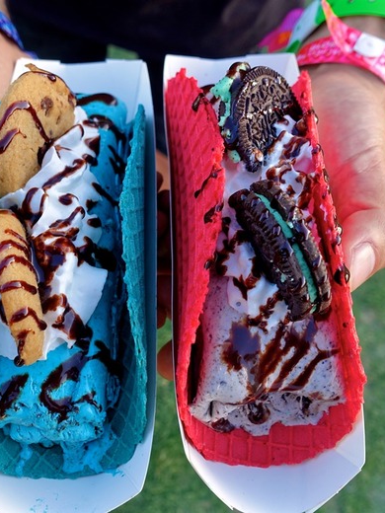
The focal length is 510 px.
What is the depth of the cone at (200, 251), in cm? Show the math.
Edge pixels: (193, 79), (200, 455)
Real size ≈ 14.4 cm
Size in pixels = √((200 − 193)² + (455 − 79)²) = 376 px
Depth = focal length × real size / size in pixels = 510 × 14.4 / 376 = 19.5 cm
